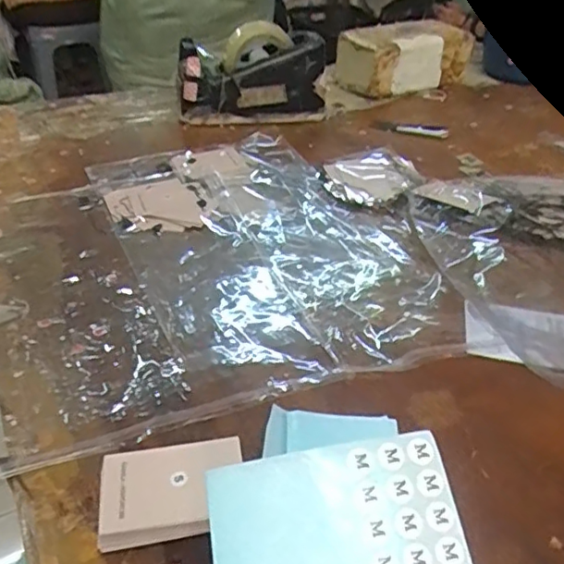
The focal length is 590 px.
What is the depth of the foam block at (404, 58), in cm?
91.0
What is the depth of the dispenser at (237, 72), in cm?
79.1
